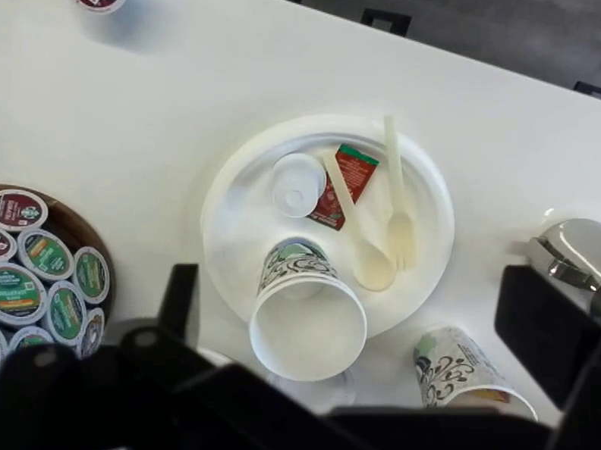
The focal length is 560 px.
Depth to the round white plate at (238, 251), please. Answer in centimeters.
52
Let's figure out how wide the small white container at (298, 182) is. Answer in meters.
0.05
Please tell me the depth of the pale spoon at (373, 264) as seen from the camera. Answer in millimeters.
514
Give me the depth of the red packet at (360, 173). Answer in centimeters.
48
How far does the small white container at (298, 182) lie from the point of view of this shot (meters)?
0.48
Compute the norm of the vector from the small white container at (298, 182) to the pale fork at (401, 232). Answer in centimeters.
11
